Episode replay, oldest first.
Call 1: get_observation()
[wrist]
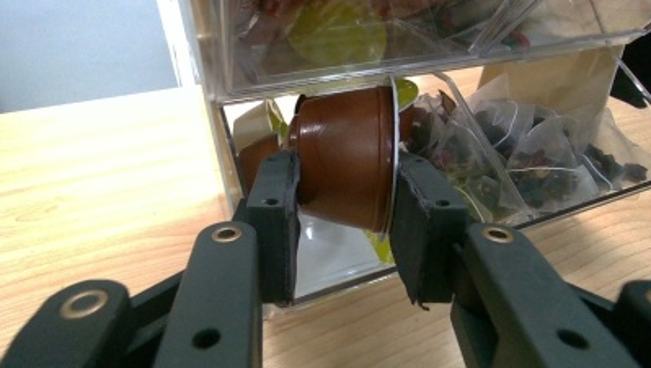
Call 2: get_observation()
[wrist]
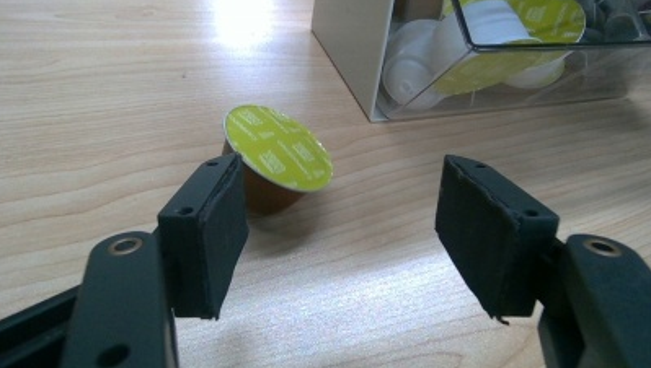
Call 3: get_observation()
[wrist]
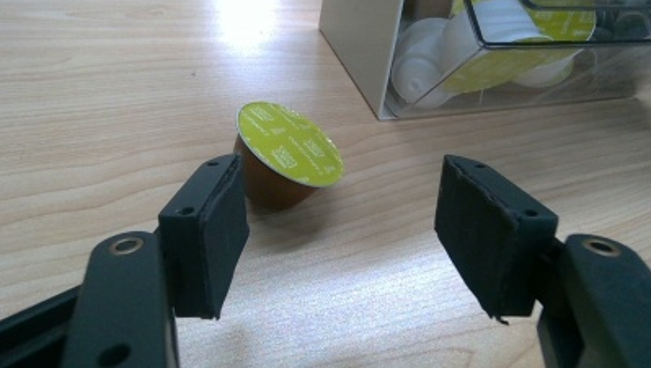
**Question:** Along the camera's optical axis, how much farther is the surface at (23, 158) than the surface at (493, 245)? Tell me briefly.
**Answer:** Around 8.2 centimeters deeper.

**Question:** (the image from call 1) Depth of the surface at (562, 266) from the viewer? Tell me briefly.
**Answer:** 24.4 centimeters from the camera.

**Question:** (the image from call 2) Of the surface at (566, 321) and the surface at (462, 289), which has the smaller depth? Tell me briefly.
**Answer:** Going with the surface at (566, 321).

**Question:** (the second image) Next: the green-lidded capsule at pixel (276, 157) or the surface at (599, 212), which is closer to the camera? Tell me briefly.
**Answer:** the green-lidded capsule at pixel (276, 157)

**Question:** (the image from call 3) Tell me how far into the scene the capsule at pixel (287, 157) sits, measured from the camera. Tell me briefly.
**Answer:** Around 14.4 centimeters.

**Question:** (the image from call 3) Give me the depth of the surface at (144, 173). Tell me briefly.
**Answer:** Looks like 17.2 centimeters.

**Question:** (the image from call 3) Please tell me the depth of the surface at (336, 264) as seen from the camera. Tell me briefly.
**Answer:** Approximately 15.8 centimeters.

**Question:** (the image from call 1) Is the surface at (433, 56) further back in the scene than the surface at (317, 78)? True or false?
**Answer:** true

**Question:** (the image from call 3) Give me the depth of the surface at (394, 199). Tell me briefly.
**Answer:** About 18.9 centimeters.

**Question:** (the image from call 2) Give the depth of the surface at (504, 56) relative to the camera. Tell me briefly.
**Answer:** The camera is 16.3 centimeters from the surface at (504, 56).

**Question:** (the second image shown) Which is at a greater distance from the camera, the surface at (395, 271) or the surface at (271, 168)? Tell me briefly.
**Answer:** the surface at (395, 271)

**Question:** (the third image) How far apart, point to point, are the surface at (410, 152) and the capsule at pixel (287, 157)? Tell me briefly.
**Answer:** Roughly 9.9 centimeters.

